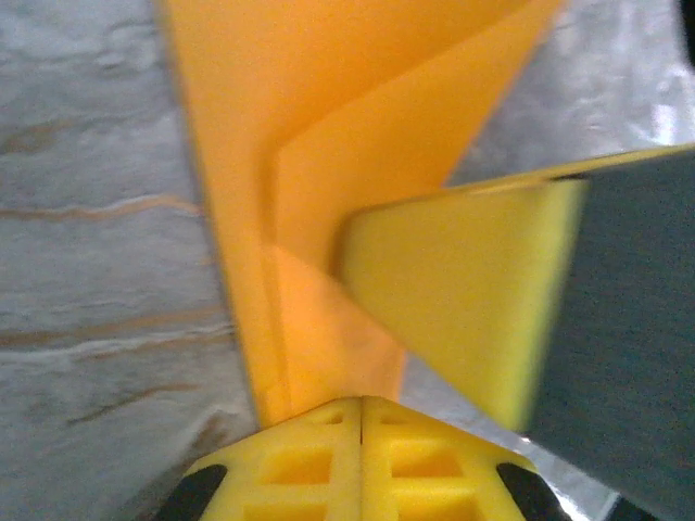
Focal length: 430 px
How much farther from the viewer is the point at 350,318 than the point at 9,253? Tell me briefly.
About 0.037 m.
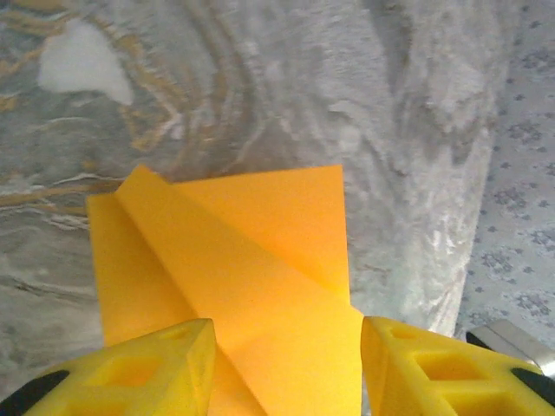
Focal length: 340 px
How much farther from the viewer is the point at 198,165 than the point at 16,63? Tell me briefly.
About 0.041 m.
